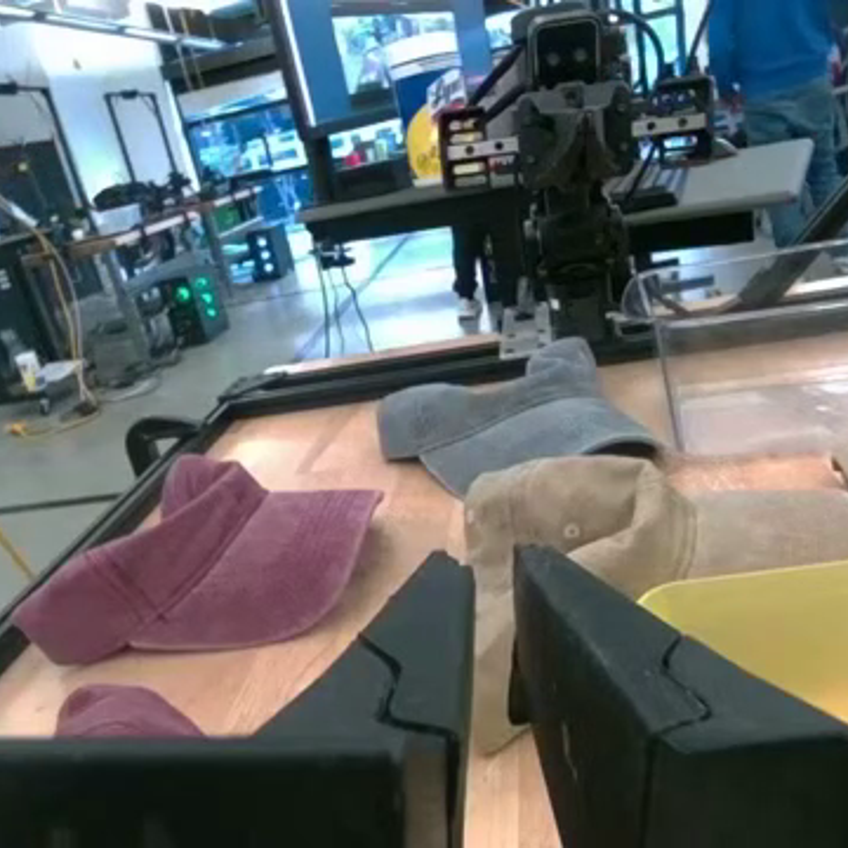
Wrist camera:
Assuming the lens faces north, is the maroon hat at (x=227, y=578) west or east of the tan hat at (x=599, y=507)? west
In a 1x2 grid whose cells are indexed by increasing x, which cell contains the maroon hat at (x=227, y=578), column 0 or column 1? column 0
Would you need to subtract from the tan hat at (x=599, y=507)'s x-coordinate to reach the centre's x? yes
